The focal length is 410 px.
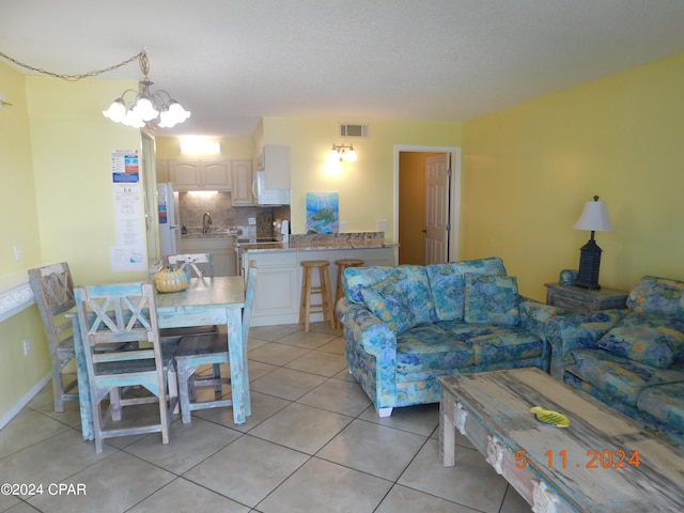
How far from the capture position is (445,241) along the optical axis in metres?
5.82

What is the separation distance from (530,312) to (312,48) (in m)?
2.41

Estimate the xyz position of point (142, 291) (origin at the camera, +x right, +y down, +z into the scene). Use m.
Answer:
(-1.07, 0.19, 2.23)

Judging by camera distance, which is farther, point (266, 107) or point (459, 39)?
point (266, 107)

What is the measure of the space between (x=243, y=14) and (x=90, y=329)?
6.33 ft

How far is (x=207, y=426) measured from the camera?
104 inches

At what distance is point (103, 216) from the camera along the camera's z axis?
11.5 ft

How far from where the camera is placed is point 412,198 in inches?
285

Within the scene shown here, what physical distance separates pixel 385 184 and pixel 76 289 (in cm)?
391

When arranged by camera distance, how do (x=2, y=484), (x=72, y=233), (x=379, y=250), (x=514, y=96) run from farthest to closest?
(x=379, y=250) > (x=514, y=96) > (x=72, y=233) > (x=2, y=484)

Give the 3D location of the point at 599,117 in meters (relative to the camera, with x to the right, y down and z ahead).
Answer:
(2.19, -1.19, 3.52)

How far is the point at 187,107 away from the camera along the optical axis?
14.6ft

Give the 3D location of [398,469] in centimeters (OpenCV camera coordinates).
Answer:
(30, 113, 219)

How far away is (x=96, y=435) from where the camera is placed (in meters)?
2.36

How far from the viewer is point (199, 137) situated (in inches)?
258

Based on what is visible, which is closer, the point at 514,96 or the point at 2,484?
the point at 2,484

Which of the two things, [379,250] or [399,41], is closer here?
[399,41]

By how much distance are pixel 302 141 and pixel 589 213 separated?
319 centimetres

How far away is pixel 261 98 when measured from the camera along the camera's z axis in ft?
13.4

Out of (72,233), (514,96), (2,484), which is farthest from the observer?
(514,96)

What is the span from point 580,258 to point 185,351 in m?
3.17

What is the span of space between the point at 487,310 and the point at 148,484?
249cm

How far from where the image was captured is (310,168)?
16.8 feet
